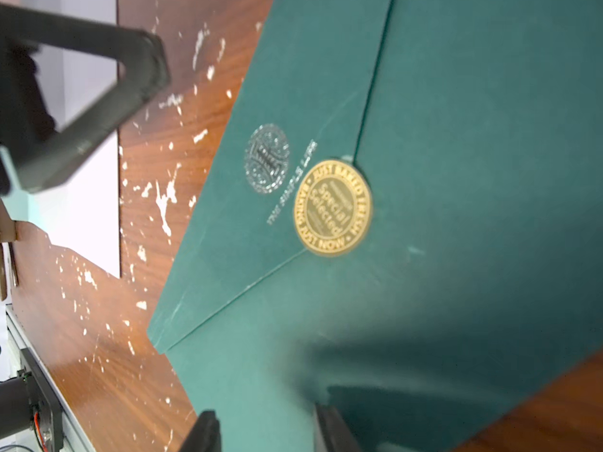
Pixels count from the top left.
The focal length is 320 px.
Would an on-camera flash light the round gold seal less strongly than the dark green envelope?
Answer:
yes
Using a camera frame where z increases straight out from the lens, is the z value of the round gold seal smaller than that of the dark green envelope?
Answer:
no
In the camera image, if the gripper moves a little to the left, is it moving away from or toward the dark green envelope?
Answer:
away from
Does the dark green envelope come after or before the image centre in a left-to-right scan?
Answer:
after
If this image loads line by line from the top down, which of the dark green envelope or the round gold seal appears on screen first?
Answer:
the dark green envelope
